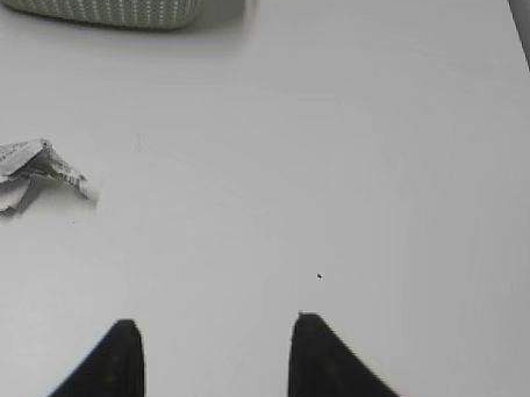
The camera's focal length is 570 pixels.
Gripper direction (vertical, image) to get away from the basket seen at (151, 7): down.
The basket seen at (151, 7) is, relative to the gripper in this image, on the left.
